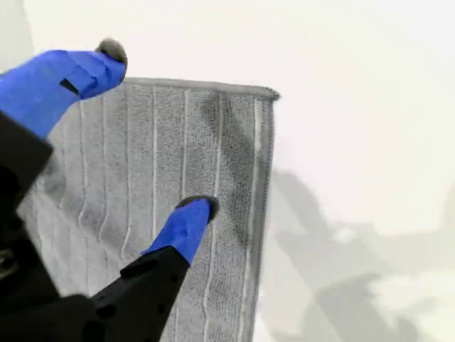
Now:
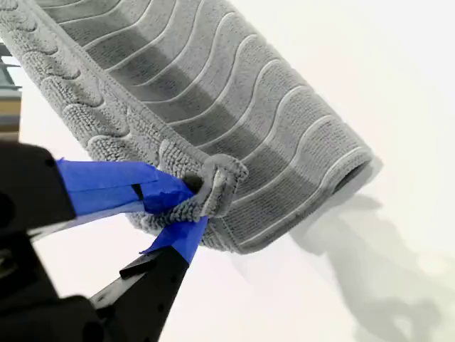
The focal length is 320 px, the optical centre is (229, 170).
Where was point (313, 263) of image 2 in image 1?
out of view
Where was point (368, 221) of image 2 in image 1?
out of view
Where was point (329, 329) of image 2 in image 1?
out of view
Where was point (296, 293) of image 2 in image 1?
out of view
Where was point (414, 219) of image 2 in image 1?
out of view
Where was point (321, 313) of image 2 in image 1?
out of view
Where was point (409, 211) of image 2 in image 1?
out of view
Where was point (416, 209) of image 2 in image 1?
out of view
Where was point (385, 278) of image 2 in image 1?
out of view
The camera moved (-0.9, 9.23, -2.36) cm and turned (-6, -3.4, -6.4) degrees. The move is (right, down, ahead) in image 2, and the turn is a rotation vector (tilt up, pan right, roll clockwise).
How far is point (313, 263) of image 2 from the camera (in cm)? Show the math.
Match in image 1: out of view, so can't triangulate
Depth: about 21.1 cm
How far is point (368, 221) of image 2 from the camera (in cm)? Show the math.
Match in image 1: out of view, so can't triangulate
Depth: about 19.4 cm
